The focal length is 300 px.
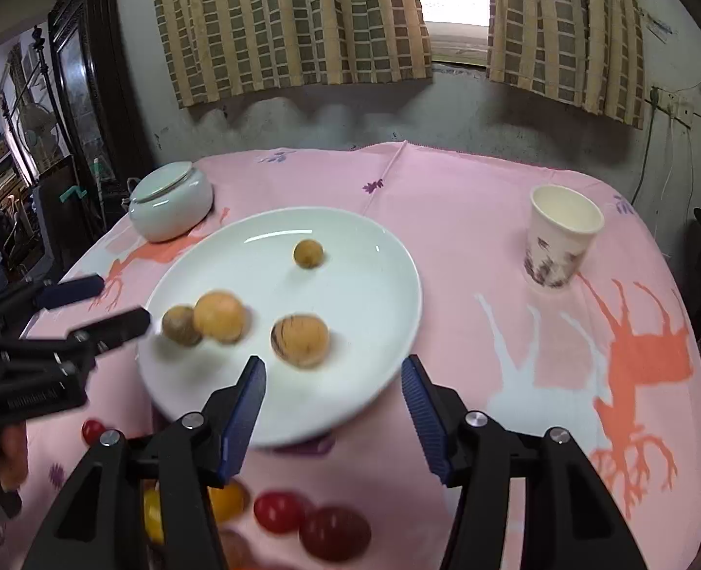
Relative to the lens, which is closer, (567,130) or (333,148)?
(567,130)

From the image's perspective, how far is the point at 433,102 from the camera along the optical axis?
73.7 cm

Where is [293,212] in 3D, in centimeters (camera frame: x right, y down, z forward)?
(-6.4, -8.2, 32.8)

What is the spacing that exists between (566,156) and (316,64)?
0.793m

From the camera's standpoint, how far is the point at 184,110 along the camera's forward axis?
97.1 cm

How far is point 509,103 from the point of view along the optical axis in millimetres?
649

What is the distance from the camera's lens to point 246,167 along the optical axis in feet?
1.611

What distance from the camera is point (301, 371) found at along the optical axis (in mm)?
220

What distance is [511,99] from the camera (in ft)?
2.090

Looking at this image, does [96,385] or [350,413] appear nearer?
[350,413]

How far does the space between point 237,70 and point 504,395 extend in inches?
43.48

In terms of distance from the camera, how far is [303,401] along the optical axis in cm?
20.0

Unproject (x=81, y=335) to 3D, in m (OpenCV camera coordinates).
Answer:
(-0.131, 0.025, 0.101)

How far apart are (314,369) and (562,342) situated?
0.207 meters

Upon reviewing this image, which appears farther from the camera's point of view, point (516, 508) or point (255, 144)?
point (255, 144)

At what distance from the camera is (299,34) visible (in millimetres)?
608

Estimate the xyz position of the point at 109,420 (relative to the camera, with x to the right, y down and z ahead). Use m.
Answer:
(-0.226, 0.129, 0.192)

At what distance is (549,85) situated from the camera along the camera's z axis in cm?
47.2

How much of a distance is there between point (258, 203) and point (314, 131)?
67.0 cm

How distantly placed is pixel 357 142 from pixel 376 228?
74.6 centimetres

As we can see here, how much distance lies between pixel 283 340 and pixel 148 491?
150mm

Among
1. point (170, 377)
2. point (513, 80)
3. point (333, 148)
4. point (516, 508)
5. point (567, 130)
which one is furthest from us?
point (333, 148)

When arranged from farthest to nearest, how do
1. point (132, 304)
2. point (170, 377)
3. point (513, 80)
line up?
1. point (513, 80)
2. point (132, 304)
3. point (170, 377)
